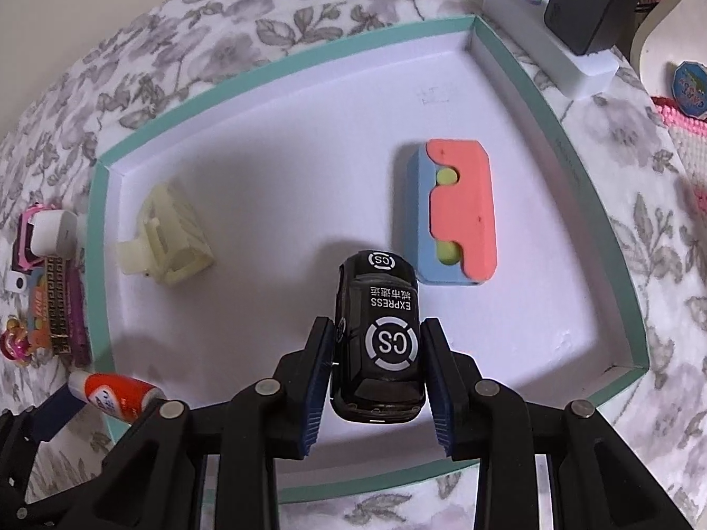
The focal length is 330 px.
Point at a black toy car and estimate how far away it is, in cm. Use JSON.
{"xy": [377, 372], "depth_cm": 9.3}
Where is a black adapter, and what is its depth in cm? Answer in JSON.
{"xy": [591, 6], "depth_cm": 11.6}
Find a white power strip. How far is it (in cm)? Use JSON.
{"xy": [515, 3], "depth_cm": 17.3}
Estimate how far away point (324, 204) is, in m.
0.17
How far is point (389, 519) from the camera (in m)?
0.12
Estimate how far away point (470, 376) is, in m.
0.08
